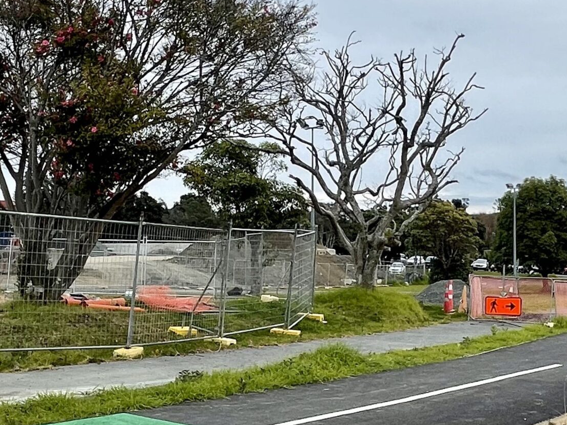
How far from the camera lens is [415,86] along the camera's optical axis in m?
29.4

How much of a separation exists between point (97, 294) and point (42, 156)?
6.51 m

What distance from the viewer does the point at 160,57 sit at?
19.6m

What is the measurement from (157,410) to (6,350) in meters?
3.68

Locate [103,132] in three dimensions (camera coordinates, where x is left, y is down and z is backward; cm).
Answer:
(348, -154, -1699)

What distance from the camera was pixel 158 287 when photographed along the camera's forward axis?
14.6 metres

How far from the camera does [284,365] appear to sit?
12.6 metres

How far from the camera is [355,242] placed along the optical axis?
3065 cm

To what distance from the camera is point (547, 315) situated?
29450mm

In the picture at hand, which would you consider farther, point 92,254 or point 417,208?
point 417,208

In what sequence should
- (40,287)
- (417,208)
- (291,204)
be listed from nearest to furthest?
1. (40,287)
2. (417,208)
3. (291,204)

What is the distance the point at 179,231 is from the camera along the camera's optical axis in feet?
48.5

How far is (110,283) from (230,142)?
81.7 ft

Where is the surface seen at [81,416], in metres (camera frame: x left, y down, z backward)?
(2.04, 2.07, -8.71)

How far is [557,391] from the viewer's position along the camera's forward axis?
11822 mm

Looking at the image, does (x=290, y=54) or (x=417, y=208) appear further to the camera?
(x=417, y=208)

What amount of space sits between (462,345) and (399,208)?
42.5 feet

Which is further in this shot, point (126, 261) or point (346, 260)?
point (346, 260)

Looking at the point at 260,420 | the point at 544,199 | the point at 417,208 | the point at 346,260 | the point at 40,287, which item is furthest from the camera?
the point at 544,199

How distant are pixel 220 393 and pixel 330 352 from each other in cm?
361

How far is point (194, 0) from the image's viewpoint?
1917 centimetres

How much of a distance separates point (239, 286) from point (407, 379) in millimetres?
5009

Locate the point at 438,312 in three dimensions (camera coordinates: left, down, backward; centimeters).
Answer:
(-545, 352, -3029)
